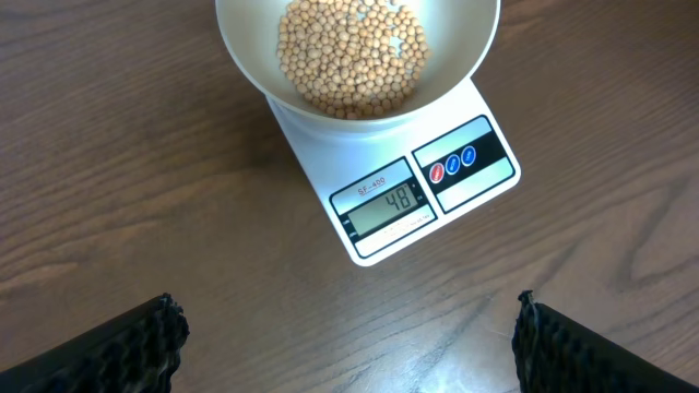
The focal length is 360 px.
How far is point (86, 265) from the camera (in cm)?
28.2
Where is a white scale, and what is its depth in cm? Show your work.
Position in the image: (399, 179)
Endpoints: (313, 186), (480, 97)
Apparent span = √((480 − 313)² + (186 − 97)²) = 189 px
Real span ≈ 15.0 cm
Distance from the camera = focal length × real span ÷ apparent span = 360 × 15.0 ÷ 189 = 28.6 cm
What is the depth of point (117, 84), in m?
0.31
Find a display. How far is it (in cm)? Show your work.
Position in the image: (397, 201)
Endpoints: (353, 224), (412, 193)
Apparent span = √((412 − 353)² + (224 − 193)²) = 67 px
Real span ≈ 5.1 cm
Distance from the camera = focal length × real span ÷ apparent span = 360 × 5.1 ÷ 67 = 27.4 cm
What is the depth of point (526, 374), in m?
0.09
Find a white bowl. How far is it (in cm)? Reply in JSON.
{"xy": [460, 21], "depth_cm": 23.6}
